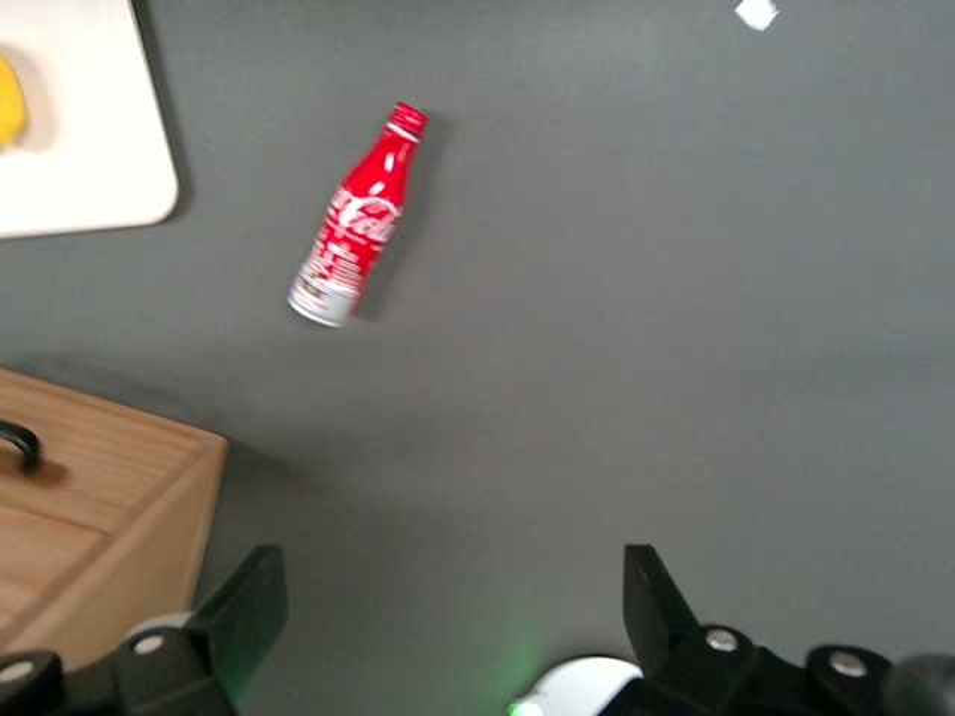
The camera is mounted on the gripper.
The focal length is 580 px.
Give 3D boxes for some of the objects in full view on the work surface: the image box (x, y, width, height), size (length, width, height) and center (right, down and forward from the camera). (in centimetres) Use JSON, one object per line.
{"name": "red coca-cola bottle", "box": [288, 103, 139, 224], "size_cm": [18.3, 5.2, 5.2], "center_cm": [-9.2, -11.6, 47.3]}

